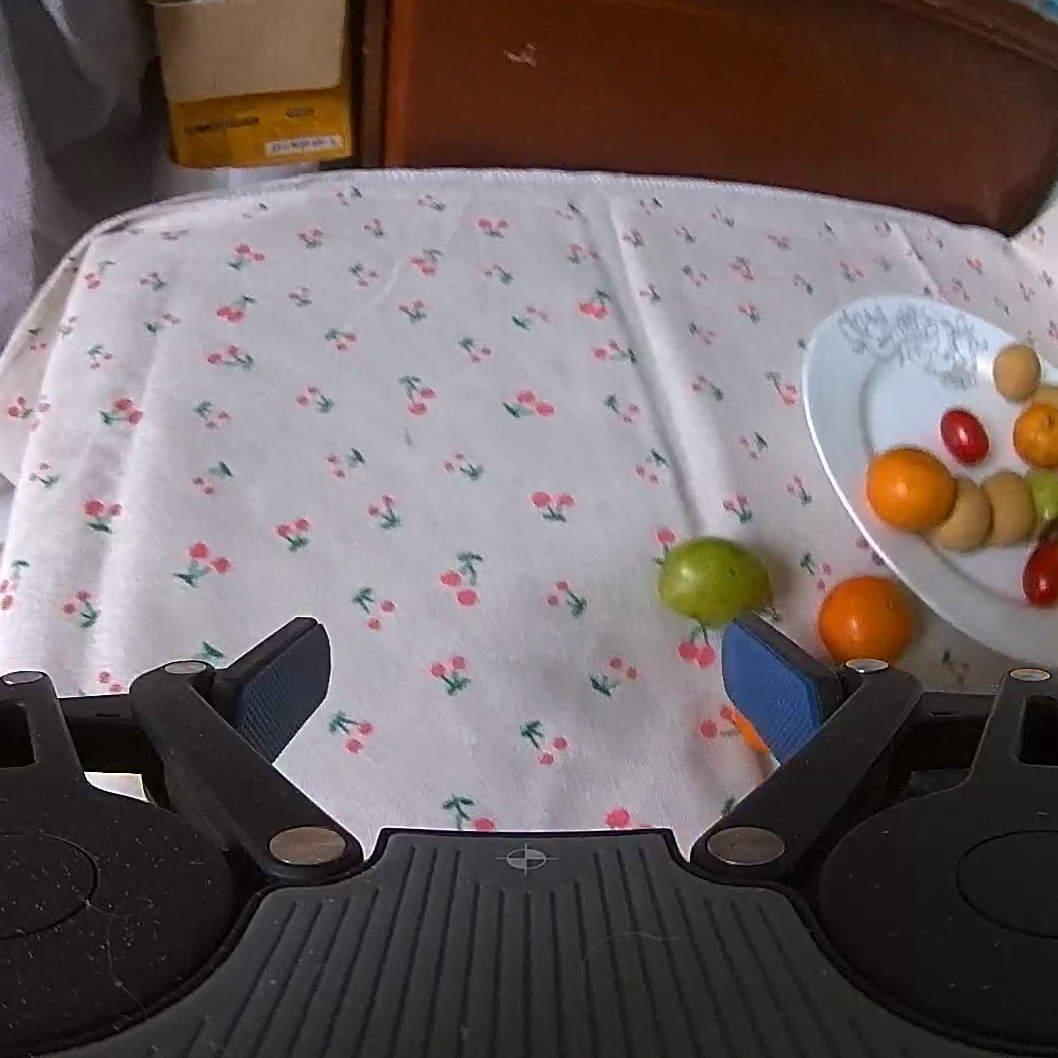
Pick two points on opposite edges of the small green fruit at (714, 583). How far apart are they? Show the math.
Physical size: about 2.7 cm
Edge pixels: (714, 538), (714, 625)
Size in the image = 625 - 538 = 87 px
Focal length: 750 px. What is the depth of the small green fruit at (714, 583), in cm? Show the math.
Depth = focal length * physical size / size in the image = 750 * 2.7 / 87 = 23.3 cm
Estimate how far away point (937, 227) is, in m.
0.415
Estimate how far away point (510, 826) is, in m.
0.182
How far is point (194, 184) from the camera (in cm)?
47.2
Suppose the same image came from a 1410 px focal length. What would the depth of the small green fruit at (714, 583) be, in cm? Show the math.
Depth = focal length * physical size / size in the image = 1410 * 2.7 / 87 = 43.8 cm
